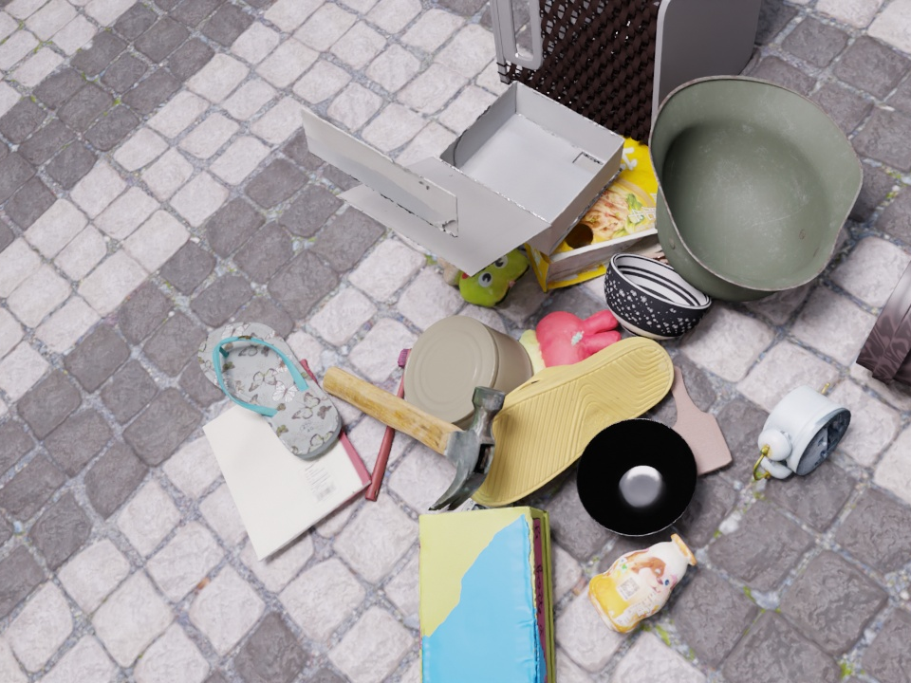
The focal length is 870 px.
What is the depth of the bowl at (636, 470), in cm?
90.6
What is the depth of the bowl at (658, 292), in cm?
97.4
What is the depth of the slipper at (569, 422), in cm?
93.5
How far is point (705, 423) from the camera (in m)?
0.94
